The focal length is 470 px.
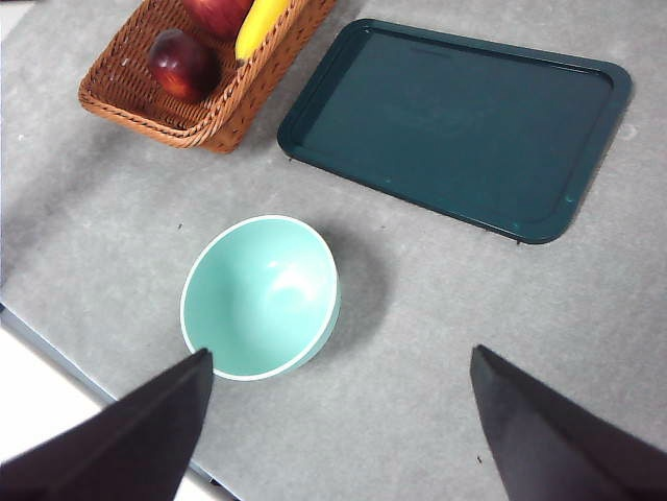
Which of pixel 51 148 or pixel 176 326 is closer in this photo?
pixel 176 326

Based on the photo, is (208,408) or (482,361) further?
(208,408)

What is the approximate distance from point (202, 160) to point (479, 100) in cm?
26.9

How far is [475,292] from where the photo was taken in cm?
33.9

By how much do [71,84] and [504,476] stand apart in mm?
667

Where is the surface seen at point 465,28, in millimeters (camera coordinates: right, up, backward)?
(114, 203, -435)

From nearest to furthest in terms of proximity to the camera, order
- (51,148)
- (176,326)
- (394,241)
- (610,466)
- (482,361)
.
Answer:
(610,466), (482,361), (394,241), (176,326), (51,148)

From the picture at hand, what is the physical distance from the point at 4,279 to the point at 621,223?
571mm

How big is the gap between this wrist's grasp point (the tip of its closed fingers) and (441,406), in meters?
0.217

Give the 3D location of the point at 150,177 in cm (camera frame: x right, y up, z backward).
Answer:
(-19.6, 7.3, -48.4)

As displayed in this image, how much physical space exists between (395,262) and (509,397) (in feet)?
0.883

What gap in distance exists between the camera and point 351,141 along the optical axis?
0.421 m

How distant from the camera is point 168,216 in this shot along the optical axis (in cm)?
45.7

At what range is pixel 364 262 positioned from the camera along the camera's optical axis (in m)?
0.375

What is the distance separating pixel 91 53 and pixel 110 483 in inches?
26.17

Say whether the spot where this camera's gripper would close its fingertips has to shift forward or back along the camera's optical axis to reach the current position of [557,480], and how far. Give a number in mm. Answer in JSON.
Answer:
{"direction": "back", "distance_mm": 41}

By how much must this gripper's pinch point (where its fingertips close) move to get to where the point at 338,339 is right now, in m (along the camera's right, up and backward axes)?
(-0.004, -0.039, -0.234)

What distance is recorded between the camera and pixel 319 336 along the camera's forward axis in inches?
11.61

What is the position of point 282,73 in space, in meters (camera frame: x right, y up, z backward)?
(-0.060, 0.178, -0.477)

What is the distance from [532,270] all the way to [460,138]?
126mm

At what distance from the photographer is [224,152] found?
461 millimetres

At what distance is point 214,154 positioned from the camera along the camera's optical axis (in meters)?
0.470

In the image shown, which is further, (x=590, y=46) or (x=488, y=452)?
(x=590, y=46)

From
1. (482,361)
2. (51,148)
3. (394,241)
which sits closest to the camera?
(482,361)

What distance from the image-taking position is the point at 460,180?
0.373m

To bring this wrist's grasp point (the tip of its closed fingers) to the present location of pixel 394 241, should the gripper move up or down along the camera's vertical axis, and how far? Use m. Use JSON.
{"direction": "up", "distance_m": 0.036}

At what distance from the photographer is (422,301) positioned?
348 millimetres
